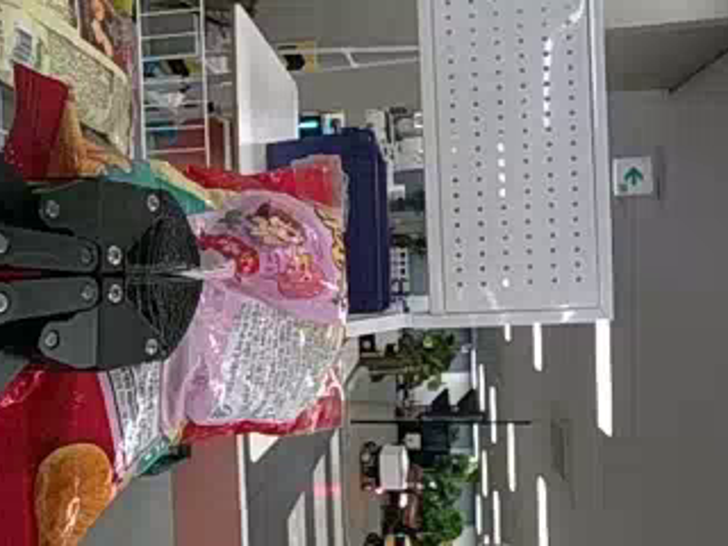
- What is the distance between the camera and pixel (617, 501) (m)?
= 3.674
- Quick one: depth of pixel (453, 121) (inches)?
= 21.1
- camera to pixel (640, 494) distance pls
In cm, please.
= 331.0
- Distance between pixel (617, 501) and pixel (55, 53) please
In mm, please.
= 4353
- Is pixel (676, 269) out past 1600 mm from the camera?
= Yes
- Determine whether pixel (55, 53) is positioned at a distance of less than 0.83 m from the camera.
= Yes
